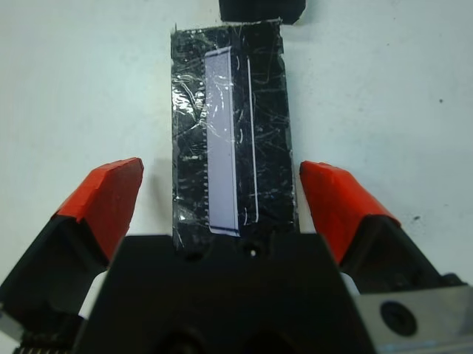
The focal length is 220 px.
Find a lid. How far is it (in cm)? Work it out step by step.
Position in the image: (230, 133)
Opposite edges: (172, 140), (289, 131)
Span in pixels = √((289 - 172)² + (140 - 131)²) = 117 px
Physical span ≈ 5.4 cm
Distance from the camera = focal length × physical span / span in pixels = 220 × 5.4 / 117 = 10.2 cm
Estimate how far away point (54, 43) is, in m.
0.17
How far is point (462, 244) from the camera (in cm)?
10.7
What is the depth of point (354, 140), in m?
0.12
